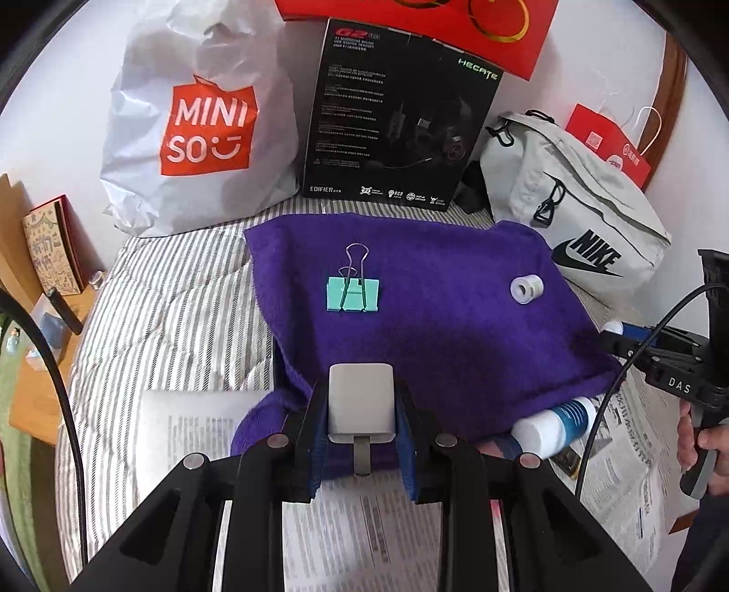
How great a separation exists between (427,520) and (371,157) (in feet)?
1.19

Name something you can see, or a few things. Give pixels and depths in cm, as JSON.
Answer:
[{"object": "black headset box", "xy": [397, 119], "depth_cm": 26.0}, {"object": "MINISO bag", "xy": [196, 119], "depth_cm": 15.8}, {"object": "small white tape roll", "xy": [527, 288], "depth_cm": 26.5}, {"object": "green binder clip", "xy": [353, 294], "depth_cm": 22.6}, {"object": "striped bed", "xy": [173, 310], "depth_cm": 20.4}, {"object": "purple towel", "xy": [433, 310], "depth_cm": 24.8}]

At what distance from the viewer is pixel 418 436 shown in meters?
0.08

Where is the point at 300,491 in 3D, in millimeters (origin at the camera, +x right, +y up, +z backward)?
(-15, -45, -61)

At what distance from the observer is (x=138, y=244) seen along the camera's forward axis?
0.24 m

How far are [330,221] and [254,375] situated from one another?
0.15 meters

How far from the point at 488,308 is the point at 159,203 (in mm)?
352

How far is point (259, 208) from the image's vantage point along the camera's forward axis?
0.29 metres

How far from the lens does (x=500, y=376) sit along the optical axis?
0.710ft

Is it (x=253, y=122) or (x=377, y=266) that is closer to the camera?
(x=253, y=122)

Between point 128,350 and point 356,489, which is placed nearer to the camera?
point 356,489

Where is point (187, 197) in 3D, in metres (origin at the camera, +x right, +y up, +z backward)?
(-0.168, 0.116, -0.217)

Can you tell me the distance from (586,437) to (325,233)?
1.095 feet

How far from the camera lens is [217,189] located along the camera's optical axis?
0.732 feet

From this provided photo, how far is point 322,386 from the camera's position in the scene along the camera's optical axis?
107 mm

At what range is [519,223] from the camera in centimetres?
32.1

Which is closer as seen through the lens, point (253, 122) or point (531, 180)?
point (253, 122)

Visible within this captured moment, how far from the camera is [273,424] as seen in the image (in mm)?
132
